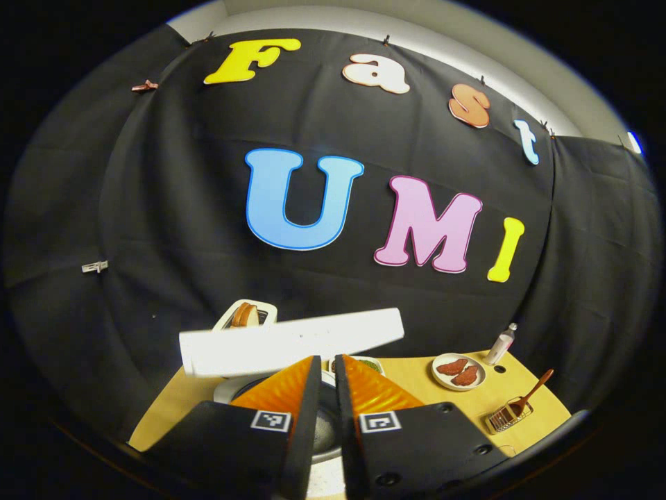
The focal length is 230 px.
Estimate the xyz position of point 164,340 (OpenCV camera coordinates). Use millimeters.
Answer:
(-626, 382, 584)

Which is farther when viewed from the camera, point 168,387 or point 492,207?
point 492,207

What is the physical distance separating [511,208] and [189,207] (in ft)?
3.731

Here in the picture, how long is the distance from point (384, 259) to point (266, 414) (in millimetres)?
602

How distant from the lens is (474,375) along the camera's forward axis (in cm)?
49.0

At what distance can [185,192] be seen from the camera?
505mm

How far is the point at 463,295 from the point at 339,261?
0.504 metres

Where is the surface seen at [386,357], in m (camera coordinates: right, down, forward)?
(0.199, 0.447, 0.715)

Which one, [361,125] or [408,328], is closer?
[361,125]

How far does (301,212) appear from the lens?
574 mm

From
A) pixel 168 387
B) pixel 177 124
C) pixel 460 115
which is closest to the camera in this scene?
pixel 168 387

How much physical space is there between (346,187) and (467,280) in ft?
1.854

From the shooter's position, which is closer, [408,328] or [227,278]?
[227,278]

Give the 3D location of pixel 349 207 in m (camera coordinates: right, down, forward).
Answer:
(0.046, -0.129, 0.590)

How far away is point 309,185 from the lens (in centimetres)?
56.1

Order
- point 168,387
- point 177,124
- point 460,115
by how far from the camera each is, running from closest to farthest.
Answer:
point 168,387, point 177,124, point 460,115

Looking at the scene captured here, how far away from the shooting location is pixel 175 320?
0.582 metres

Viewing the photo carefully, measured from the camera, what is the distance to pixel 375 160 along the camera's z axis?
22.42 inches

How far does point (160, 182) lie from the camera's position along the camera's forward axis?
18.82 inches

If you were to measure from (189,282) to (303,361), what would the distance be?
62.1 cm

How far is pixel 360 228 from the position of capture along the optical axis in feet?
1.994

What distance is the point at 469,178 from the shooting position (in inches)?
24.01

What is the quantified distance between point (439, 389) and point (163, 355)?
993 millimetres
